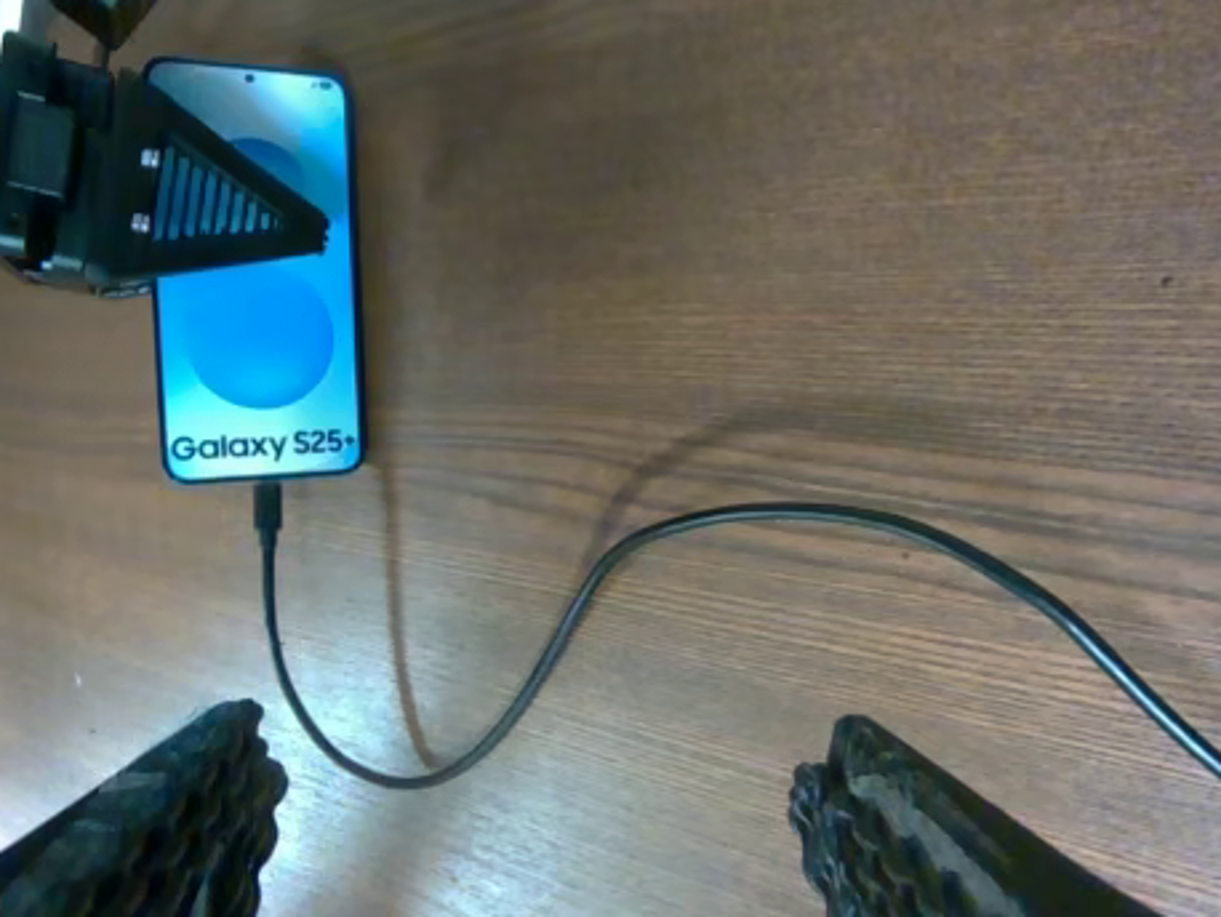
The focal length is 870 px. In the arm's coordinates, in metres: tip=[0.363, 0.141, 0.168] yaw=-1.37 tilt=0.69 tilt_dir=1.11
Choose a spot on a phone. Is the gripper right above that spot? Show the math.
Phone: at (257, 321)
Going straight down, the gripper lands at: (894, 546)
Gap right in the picture ~ -0.227 m
Gap up in the picture ~ 0.072 m
Picture right, in the arm's axes = (cos(yaw), sin(yaw)) = (cos(-1.37), sin(-1.37)) = (0.199, -0.980)
Picture up, in the arm's axes = (-sin(yaw), cos(yaw)) = (0.980, 0.199)
Move = gap right * picture right + gap up * picture up = -0.227 * (0.199, -0.980) + 0.072 * (0.980, 0.199) = (0.025, 0.237) m
New position = tip + move = (0.363, 0.141) + (0.025, 0.237) = (0.388, 0.378) m
Length of the move = sqrt(0.025**2 + 0.237**2) = 0.238 m
Lined up (within 0.02 m)? 0.238 >= 0.02, so no
